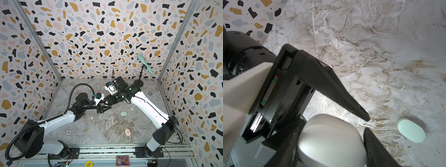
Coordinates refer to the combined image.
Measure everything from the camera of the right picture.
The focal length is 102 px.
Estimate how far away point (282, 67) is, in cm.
9.9
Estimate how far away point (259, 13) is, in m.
0.527
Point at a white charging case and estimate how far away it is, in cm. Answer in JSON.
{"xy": [330, 142], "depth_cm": 8.0}
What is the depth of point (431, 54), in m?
0.274
